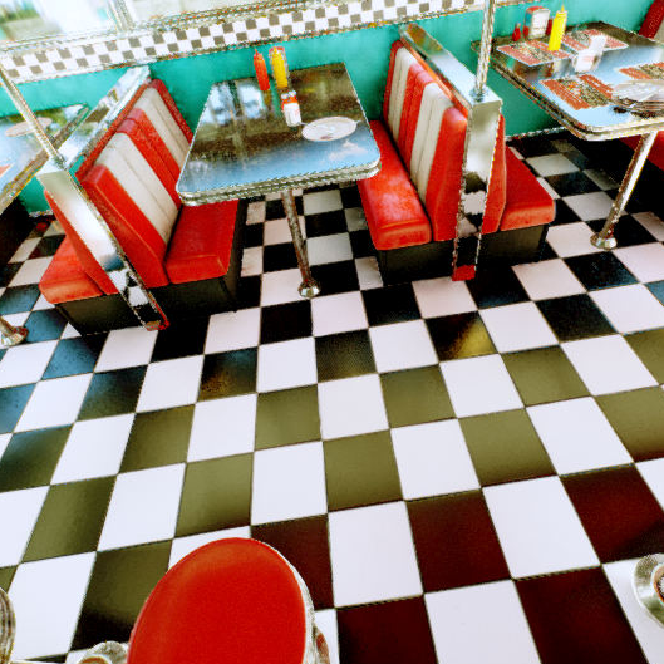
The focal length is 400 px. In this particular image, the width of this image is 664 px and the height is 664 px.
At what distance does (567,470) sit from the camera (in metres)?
1.73

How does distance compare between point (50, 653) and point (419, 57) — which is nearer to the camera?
point (50, 653)

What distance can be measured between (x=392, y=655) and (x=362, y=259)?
2151mm

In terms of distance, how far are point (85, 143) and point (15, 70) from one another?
1652 mm

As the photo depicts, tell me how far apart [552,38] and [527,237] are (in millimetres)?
1412

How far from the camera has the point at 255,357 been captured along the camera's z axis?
94.0 inches

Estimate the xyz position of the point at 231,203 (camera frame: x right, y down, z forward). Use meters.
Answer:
(-0.69, -0.90, 2.78)

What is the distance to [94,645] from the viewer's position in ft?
5.23

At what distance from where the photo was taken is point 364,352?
2296 mm

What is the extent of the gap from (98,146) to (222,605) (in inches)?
89.2

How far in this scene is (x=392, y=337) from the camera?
7.67 feet

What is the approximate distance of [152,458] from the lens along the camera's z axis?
2058mm

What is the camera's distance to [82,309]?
8.36ft

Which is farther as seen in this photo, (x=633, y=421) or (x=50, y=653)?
(x=633, y=421)

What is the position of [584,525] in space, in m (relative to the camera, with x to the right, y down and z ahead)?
(1.00, 0.76, 1.59)

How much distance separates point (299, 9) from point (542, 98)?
1798 mm

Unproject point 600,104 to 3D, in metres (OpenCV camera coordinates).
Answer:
(1.39, -1.18, 1.97)

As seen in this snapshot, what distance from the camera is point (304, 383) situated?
2217 millimetres

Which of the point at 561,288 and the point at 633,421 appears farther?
the point at 561,288

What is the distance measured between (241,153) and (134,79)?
127 centimetres

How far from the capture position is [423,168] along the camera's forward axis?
91.1 inches

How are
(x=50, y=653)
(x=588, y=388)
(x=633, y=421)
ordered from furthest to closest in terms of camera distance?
(x=588, y=388), (x=633, y=421), (x=50, y=653)

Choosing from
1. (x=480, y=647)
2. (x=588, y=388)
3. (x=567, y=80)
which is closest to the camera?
(x=480, y=647)
